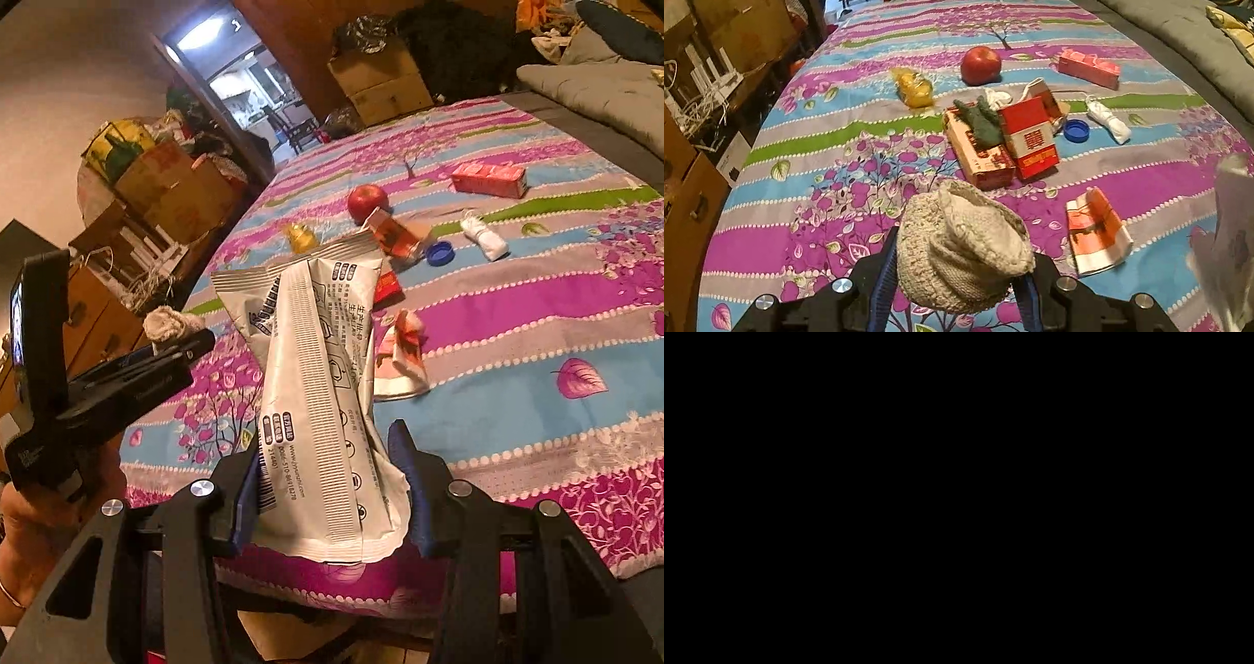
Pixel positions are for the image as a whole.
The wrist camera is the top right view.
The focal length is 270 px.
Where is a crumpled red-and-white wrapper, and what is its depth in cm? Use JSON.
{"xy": [1095, 231], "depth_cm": 25.1}
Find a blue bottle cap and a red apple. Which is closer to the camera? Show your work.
Blue bottle cap: pixel (1075, 131), depth ≈ 37.7 cm
Red apple: pixel (980, 65), depth ≈ 47.1 cm
Compare the depths: 37.7 < 47.1
Closer to the camera: blue bottle cap
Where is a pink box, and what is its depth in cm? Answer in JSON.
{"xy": [1086, 68], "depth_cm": 47.8}
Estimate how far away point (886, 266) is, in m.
0.09
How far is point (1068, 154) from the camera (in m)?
0.35
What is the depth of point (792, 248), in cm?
27.7
